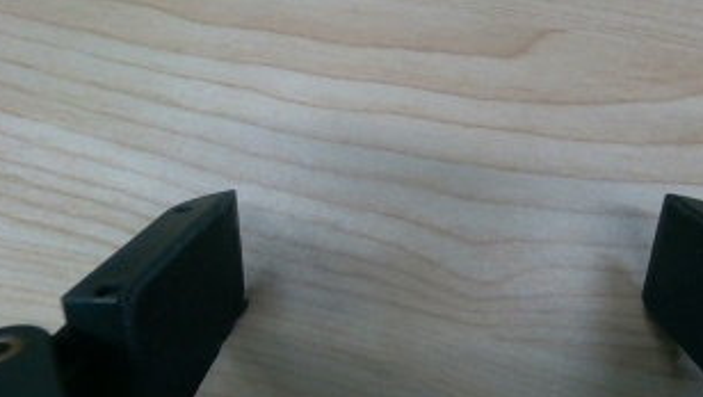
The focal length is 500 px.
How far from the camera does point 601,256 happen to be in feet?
0.33

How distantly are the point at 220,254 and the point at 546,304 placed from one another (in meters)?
0.06

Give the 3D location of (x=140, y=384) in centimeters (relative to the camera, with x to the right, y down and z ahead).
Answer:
(-2.6, 2.3, 6.3)

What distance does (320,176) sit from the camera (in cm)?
11.5

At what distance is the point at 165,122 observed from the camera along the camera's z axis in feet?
0.41

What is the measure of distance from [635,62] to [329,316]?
10.1 centimetres

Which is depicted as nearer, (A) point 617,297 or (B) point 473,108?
(A) point 617,297

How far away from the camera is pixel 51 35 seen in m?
0.14

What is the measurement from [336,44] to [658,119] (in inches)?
3.30

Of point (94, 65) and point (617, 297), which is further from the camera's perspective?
point (94, 65)

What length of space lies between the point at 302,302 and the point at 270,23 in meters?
0.08

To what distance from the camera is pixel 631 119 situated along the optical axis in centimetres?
11.5

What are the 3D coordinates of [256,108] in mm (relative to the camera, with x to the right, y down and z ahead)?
(-23, -22, 125)

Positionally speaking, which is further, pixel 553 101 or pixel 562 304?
pixel 553 101

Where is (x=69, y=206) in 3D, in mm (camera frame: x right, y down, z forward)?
(-63, 2, 117)

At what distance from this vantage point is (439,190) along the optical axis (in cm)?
11.1

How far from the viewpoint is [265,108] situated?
0.411 ft

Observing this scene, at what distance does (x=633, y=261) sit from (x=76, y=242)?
119mm

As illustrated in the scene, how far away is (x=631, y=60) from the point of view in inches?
4.86

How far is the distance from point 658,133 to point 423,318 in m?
0.07

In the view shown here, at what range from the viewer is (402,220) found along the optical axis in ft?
0.35
